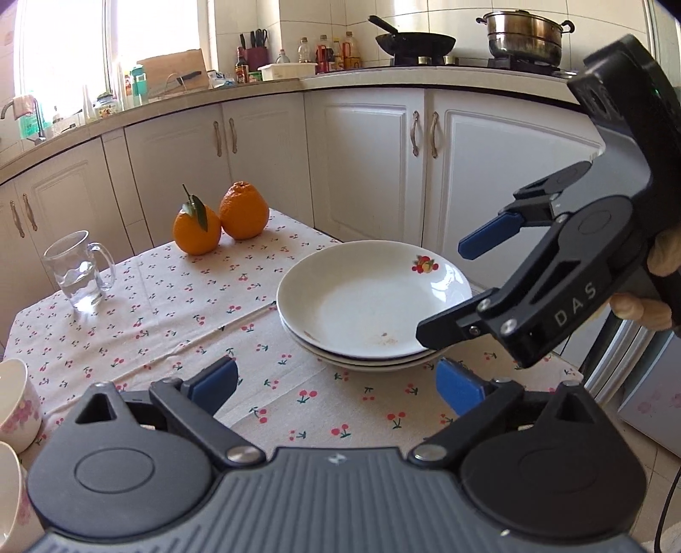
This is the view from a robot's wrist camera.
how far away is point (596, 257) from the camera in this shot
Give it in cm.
Approximately 7.9 cm
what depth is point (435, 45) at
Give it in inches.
Approximately 33.6 in
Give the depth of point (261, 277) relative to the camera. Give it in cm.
Approximately 40.2 cm
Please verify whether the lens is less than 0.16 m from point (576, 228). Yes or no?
Yes
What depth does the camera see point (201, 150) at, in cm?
Approximately 103.3 cm
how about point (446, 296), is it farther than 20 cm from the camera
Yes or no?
Yes
